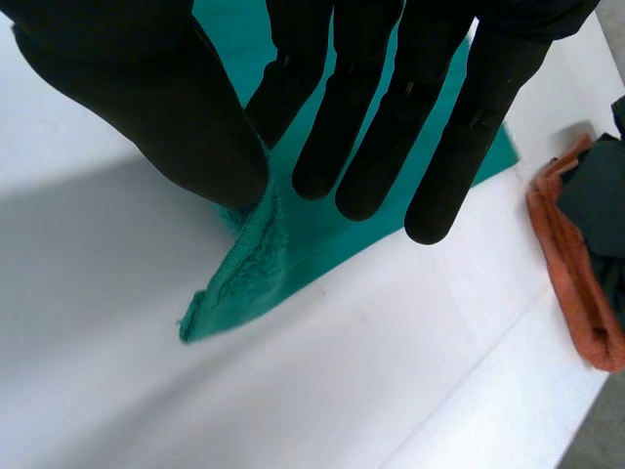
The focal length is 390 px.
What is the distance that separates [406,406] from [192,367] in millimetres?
151

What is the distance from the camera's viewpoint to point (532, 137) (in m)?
0.410

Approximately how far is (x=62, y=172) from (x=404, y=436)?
256mm

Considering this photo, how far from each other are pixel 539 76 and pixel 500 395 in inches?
14.12

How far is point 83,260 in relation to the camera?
17.8 centimetres

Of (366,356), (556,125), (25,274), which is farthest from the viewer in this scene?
(556,125)

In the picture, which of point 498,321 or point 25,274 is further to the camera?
point 498,321

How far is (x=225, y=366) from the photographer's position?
204 mm

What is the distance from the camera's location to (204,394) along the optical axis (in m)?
0.196

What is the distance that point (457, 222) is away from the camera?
0.321m

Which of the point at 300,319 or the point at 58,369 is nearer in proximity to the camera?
the point at 58,369

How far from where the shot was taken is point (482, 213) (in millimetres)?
341

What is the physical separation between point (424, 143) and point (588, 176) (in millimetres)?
140

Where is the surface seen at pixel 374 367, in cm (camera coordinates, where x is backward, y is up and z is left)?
(-25.4, -9.0, -4.3)

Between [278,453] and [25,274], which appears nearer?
[25,274]

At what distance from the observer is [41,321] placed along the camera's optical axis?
0.166m

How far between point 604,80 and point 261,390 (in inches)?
25.33

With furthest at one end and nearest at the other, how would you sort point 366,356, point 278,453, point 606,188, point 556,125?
point 556,125 > point 606,188 > point 366,356 > point 278,453

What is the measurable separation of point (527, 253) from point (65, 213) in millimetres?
375

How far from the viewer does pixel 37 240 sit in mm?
170

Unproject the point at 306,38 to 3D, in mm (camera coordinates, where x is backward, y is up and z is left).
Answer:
(-123, 62, 1)

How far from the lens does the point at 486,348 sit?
12.35 inches

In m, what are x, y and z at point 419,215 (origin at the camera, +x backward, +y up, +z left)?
(-0.122, 0.005, -0.035)
